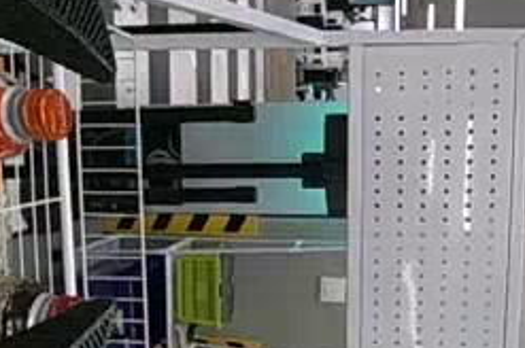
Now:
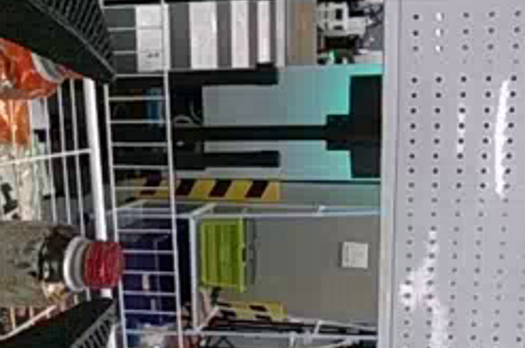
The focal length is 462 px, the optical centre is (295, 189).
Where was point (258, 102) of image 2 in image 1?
[235, 140]
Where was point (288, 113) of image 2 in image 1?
[265, 148]
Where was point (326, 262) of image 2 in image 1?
[304, 296]
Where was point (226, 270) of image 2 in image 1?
[203, 306]
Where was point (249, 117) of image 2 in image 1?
[227, 152]
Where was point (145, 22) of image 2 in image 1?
[124, 58]
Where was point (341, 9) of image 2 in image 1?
hidden
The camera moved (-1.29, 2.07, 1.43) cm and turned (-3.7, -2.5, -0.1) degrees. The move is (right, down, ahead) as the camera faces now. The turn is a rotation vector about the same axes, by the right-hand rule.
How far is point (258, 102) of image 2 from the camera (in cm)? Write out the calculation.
Match in image 1: (235, 140)
Lens distortion: small
Without the rotation = (235, 140) rotated by (3.7, 2.5, 0.1) degrees = (255, 110)
Shift in y = 110 - 102 = 8 px, too small to triangulate
Estimated depth ≈ 225.3 cm
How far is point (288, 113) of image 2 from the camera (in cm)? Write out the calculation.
Match in image 1: (265, 148)
Lens distortion: small
Without the rotation = (265, 148) rotated by (3.7, 2.5, 0.1) degrees = (285, 118)
Shift in y = 118 - 113 = 5 px, too small to triangulate
Estimated depth ≈ 222.7 cm
